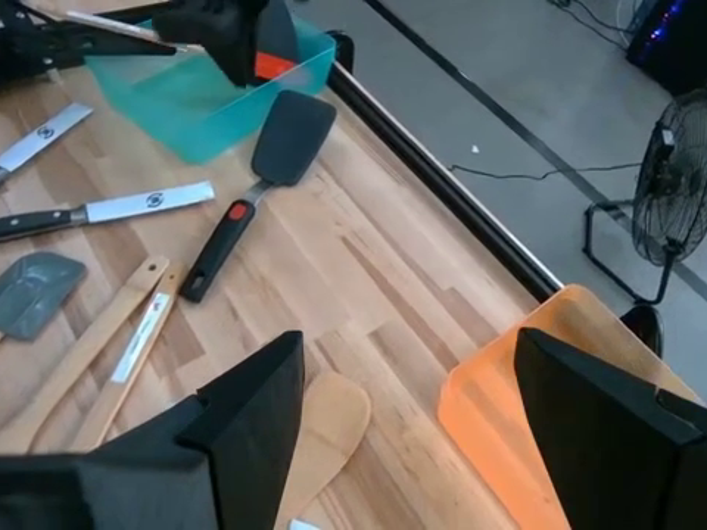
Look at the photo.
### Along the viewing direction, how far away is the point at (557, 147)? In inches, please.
80.2

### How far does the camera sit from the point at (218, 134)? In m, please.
0.558

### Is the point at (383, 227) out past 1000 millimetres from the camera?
No

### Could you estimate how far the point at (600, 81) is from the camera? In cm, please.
238.9

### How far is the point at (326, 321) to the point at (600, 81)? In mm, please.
2523

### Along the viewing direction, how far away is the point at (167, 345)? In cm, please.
43.8

